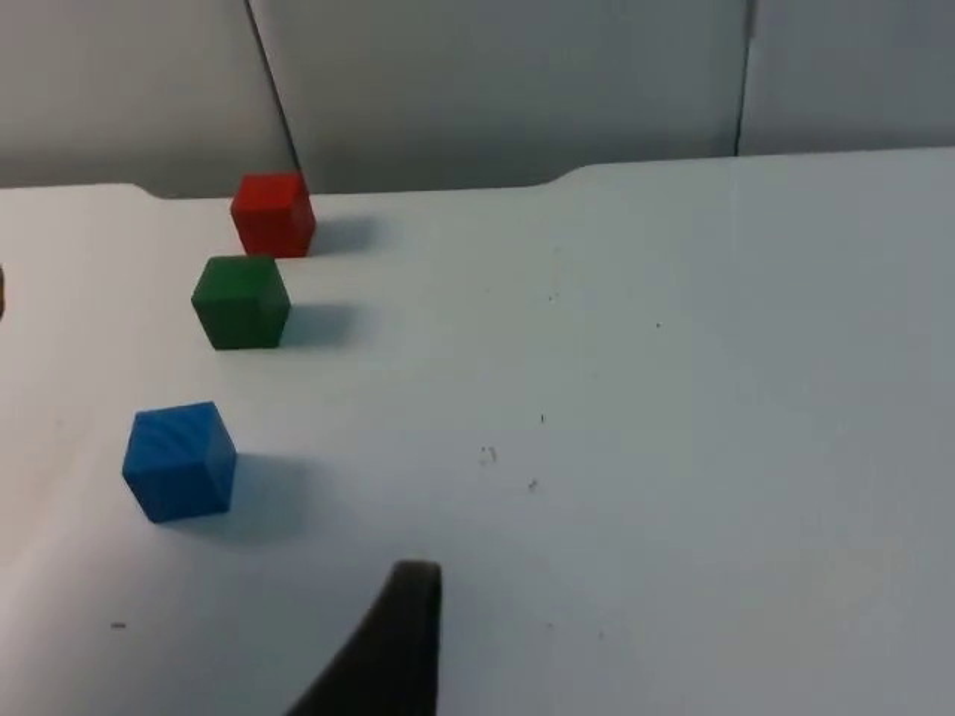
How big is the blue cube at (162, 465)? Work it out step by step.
True size ≈ 7.0 cm
Opposite edges: (122, 471), (234, 455)
Apparent size = √((234 - 122)² + (471 - 455)²) = 113 px
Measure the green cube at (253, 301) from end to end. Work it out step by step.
True size ≈ 7.1 cm
Opposite edges: (193, 305), (288, 299)
Apparent size = √((288 - 193)² + (305 - 299)²) = 95 px
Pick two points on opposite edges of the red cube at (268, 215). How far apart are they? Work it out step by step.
True size ≈ 6.8 cm
Opposite edges: (232, 215), (314, 215)
Apparent size = 314 - 232 = 82 px
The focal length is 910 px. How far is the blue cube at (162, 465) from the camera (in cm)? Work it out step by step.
Distance = focal length × true size / apparent size = 910 × 7.0 / 113 = 56.4 cm
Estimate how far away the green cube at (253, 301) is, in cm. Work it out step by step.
Distance = focal length × true size / apparent size = 910 × 7.1 / 95 = 68.0 cm
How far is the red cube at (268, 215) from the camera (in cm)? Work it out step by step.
Distance = focal length × true size / apparent size = 910 × 6.8 / 82 = 75.5 cm
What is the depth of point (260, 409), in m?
0.633
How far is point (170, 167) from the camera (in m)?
0.902
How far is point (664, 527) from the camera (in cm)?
52.6
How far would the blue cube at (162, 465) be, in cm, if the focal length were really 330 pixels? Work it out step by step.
Distance = focal length × true size / apparent size = 330 × 7.0 / 113 = 20.4 cm
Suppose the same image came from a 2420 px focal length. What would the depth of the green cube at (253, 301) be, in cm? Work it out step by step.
Distance = focal length × true size / apparent size = 2420 × 7.1 / 95 = 180.9 cm
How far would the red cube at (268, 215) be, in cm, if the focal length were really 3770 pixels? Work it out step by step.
Distance = focal length × true size / apparent size = 3770 × 6.8 / 82 = 312.6 cm
